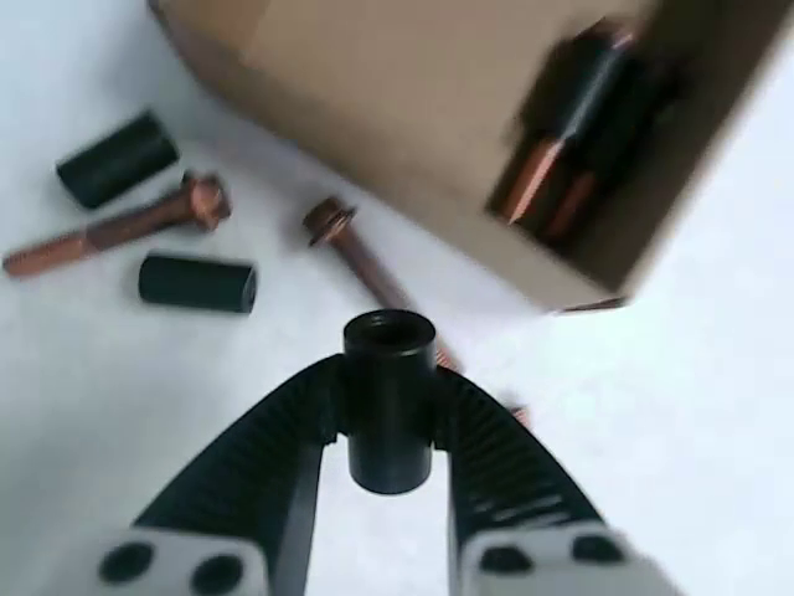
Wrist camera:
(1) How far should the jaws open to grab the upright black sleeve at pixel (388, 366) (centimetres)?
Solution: 2.1
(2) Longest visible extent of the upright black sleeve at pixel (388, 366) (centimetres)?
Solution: 4.4
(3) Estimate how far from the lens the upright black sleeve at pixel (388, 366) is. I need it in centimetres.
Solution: 11.7
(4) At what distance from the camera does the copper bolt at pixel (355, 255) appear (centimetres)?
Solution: 18.3
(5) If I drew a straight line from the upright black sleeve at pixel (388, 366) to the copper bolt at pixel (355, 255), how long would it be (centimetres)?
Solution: 7.3
